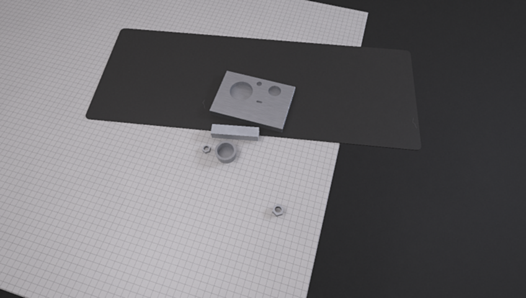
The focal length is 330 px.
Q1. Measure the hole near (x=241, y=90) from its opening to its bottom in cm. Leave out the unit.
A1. 1.0

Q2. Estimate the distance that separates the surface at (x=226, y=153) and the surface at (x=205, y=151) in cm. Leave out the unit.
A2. 3.5

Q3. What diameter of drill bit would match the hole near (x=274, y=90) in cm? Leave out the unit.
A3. 2.3

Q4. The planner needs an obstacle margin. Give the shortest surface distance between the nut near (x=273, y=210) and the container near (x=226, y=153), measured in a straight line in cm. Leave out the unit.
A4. 10.2

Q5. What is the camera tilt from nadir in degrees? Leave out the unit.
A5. 27

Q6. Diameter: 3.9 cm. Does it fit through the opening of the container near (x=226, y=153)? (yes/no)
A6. no

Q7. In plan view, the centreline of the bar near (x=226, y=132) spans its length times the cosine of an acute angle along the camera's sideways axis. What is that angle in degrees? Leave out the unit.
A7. 5

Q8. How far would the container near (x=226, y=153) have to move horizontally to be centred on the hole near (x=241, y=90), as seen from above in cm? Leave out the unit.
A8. 12.3

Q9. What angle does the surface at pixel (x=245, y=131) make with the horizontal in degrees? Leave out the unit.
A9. 0

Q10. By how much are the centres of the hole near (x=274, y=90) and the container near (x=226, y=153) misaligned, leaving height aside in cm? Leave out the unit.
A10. 14.6

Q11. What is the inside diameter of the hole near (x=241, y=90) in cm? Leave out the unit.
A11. 4.2

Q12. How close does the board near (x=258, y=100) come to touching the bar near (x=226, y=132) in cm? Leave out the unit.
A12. 1.0

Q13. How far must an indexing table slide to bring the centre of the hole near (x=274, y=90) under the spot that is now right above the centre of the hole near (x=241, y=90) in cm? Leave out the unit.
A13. 6.0

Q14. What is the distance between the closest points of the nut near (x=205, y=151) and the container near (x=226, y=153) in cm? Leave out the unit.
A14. 1.1

